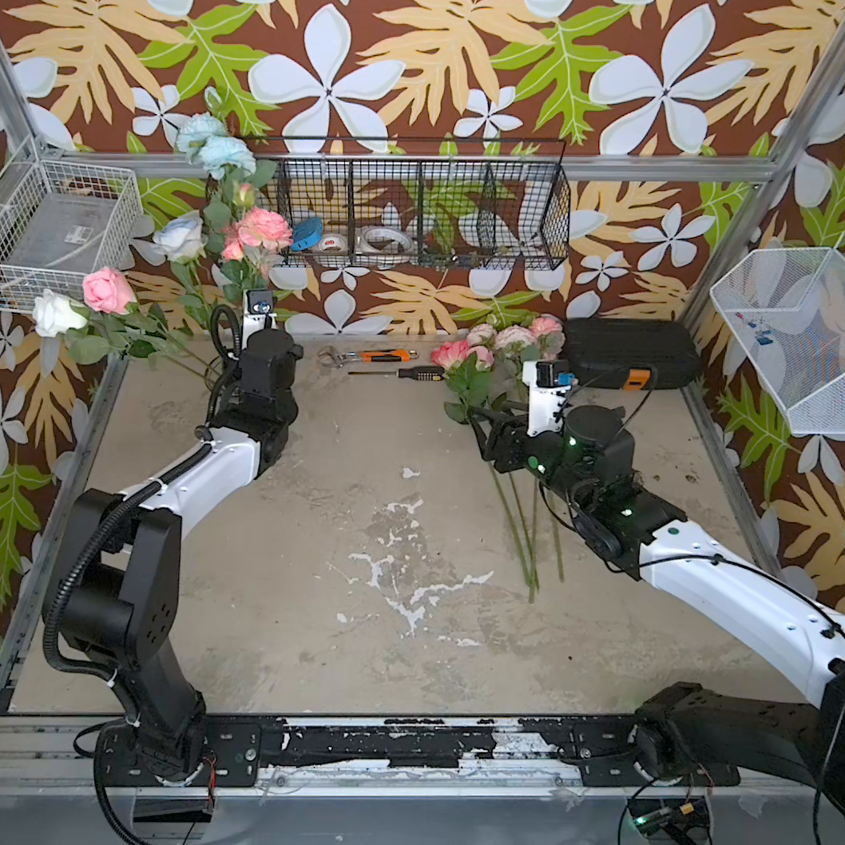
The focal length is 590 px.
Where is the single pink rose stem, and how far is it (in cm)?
(482, 337), 118.0 cm
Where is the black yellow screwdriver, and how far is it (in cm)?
(435, 373), 114.2 cm
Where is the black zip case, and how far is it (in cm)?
(639, 352), 120.3 cm
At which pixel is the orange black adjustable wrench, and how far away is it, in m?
(327, 354), 1.197 m
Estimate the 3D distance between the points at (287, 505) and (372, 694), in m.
0.329
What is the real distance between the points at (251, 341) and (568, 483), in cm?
40.2
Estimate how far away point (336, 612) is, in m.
0.874
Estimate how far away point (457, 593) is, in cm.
89.6
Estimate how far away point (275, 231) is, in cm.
76.7
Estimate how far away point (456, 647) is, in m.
0.846
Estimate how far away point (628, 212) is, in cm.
103.2
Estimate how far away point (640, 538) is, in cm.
57.6
